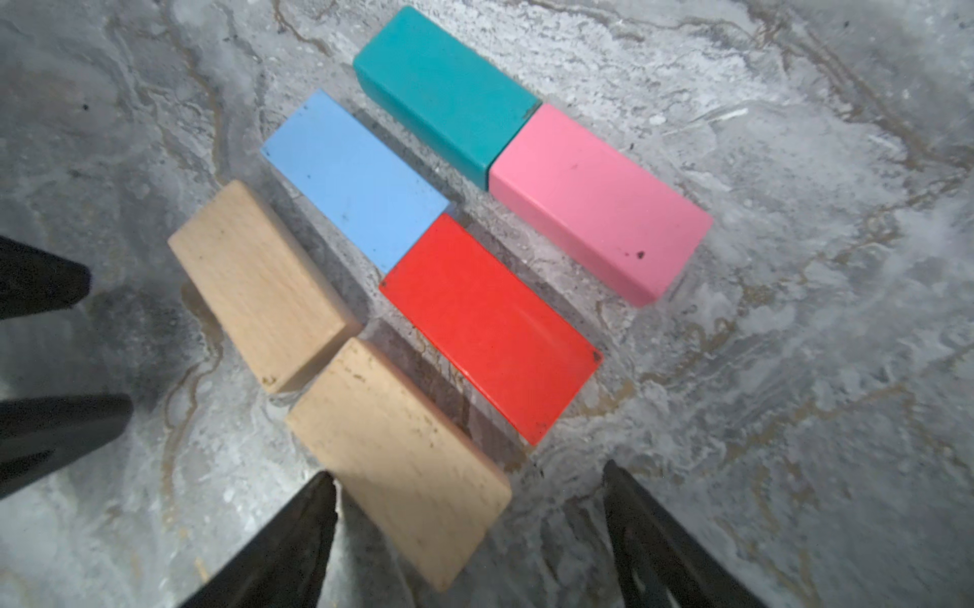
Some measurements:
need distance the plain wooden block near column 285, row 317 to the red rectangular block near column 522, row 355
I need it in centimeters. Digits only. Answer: 6.8
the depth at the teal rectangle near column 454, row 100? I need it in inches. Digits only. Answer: 4.2
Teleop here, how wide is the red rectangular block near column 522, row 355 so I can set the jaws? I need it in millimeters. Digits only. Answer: 29
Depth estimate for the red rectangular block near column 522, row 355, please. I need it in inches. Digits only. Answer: 3.6
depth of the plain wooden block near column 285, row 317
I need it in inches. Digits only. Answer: 3.8
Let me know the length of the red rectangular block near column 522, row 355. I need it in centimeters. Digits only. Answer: 5.9
